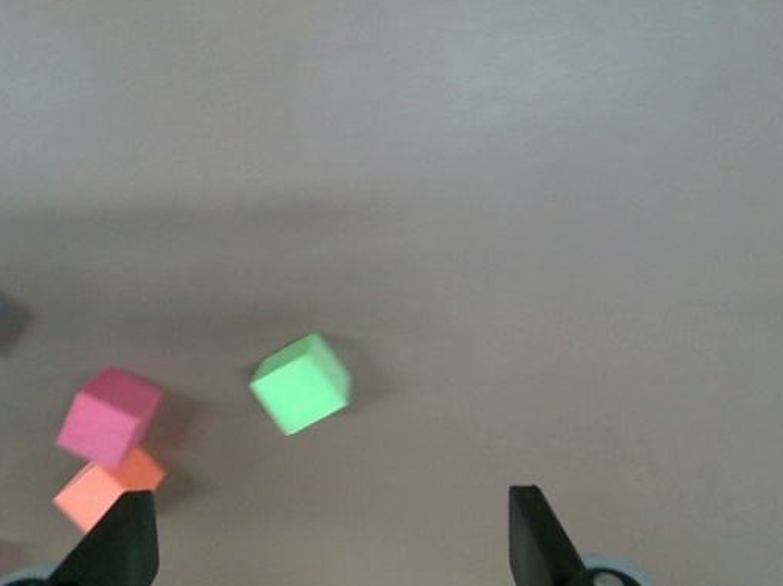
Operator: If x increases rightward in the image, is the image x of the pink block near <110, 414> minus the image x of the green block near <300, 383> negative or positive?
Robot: negative
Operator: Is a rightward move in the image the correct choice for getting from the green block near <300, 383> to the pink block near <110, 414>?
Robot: no
